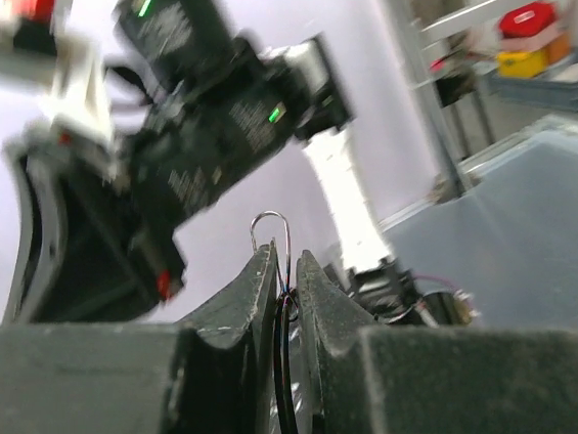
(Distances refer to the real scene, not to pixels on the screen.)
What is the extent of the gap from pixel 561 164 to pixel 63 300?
2.697 ft

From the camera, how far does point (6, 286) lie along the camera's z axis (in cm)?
75.2

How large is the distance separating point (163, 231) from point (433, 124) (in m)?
0.65

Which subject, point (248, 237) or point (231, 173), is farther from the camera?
point (248, 237)

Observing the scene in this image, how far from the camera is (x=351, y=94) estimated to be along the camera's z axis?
72.0 centimetres

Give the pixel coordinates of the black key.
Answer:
(281, 339)

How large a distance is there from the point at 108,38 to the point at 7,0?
497mm

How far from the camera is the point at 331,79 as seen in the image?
0.910 ft

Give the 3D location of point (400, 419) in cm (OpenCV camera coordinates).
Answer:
(0.9, 1.6, 3.2)

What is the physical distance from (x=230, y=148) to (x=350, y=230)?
1.140 ft

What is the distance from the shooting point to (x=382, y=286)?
490mm

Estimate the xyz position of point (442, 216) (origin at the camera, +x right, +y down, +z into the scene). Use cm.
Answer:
(29.3, -0.1, 76.3)

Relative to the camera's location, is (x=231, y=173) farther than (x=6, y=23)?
Yes

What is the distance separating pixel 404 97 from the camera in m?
0.74

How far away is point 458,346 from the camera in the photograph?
0.110 feet

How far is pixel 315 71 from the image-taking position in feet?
0.88

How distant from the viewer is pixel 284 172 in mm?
762

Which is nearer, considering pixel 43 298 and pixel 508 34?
pixel 43 298
